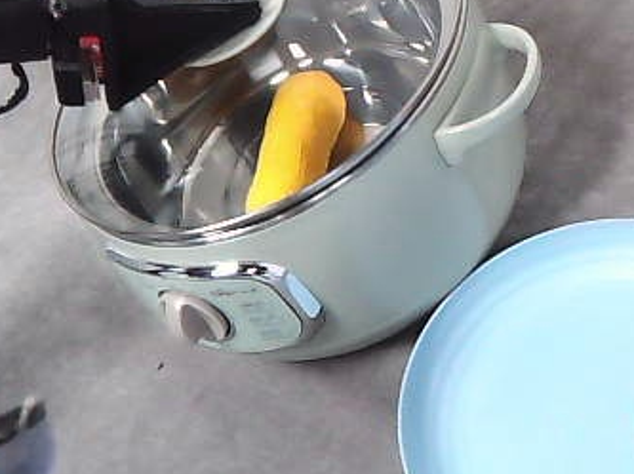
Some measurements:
Query: Distance between end-effector fingertips and the plate located at (627, 414) (millimetres)? Number only.
Result: 306
Query: Distance between end-effector fingertips and the corn located at (294, 138) (millimetres)? Number only.
Result: 368
